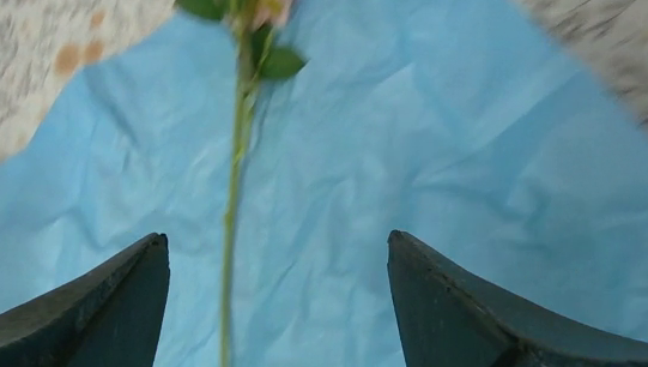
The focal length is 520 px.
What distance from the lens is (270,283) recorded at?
0.36 meters

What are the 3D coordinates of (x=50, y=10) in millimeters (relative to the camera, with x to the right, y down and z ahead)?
(-315, -200, 569)

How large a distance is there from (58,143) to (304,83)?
0.26 metres

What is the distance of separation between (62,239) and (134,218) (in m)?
0.08

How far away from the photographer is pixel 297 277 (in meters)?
0.36

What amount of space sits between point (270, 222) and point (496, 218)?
154mm

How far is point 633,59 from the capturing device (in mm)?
313

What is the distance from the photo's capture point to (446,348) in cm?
10.0

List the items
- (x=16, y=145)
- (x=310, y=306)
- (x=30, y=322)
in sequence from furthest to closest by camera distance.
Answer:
(x=16, y=145)
(x=310, y=306)
(x=30, y=322)

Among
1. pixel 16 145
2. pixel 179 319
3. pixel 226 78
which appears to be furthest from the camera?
pixel 16 145

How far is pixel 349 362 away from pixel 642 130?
0.688 feet

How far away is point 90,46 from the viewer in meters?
0.52

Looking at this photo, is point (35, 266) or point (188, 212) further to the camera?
point (35, 266)

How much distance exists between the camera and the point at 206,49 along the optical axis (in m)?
0.45

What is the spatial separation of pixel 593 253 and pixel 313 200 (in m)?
0.17

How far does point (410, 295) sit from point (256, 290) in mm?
255

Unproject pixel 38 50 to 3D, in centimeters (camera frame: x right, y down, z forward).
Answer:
(-32.5, -15.1, 56.1)

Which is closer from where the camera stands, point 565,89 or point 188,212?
point 565,89

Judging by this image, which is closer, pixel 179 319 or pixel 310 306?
pixel 310 306

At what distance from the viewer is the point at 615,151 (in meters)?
0.28

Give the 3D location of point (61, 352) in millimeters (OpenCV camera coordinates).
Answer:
(-40, 25, 75)

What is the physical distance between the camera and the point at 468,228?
1.033 feet

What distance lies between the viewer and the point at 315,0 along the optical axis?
0.41 m
